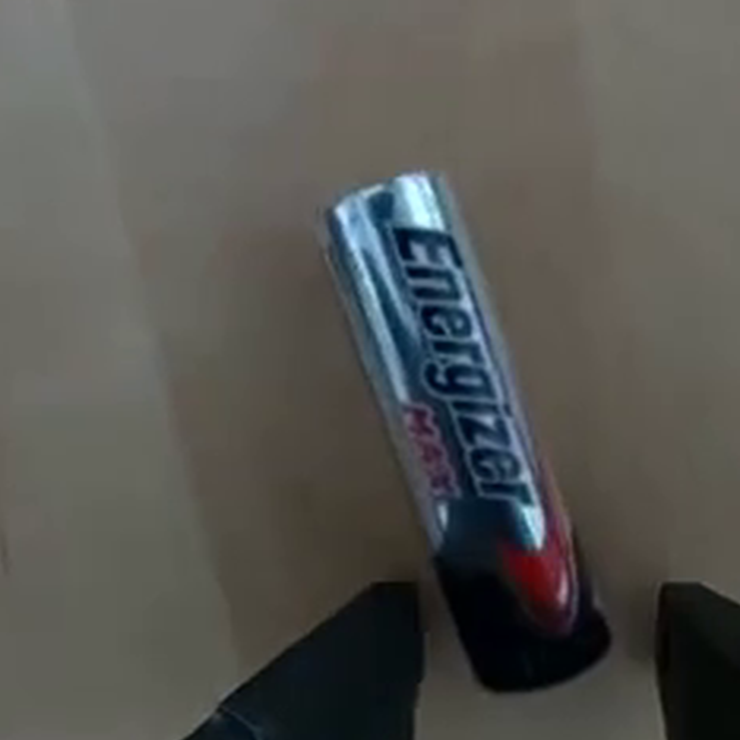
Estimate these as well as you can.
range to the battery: 9 cm.
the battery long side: 5 cm.
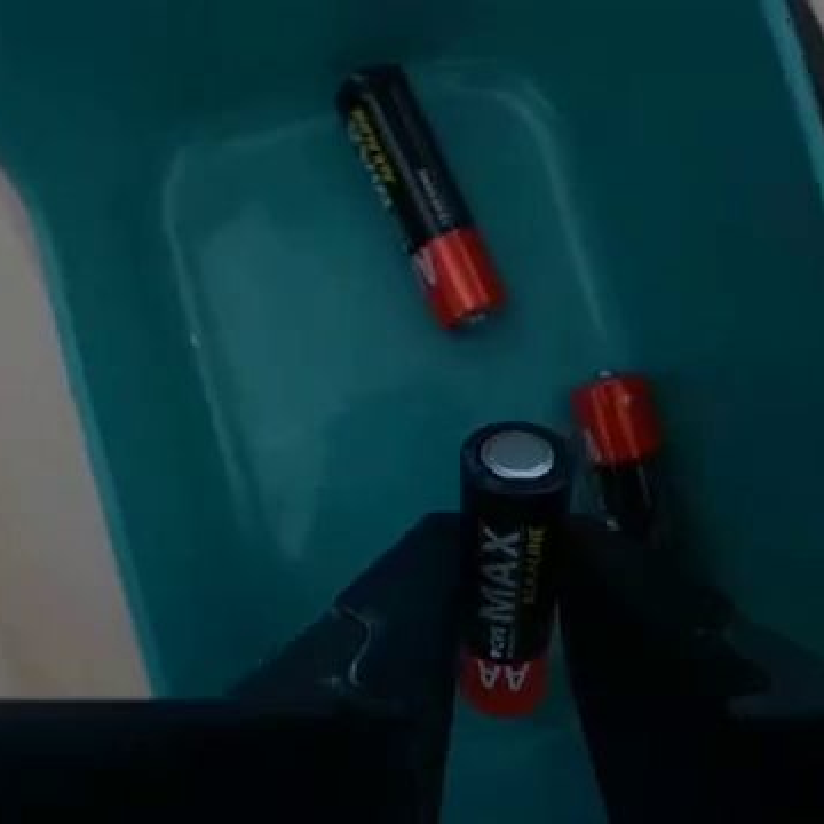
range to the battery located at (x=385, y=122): 14 cm.
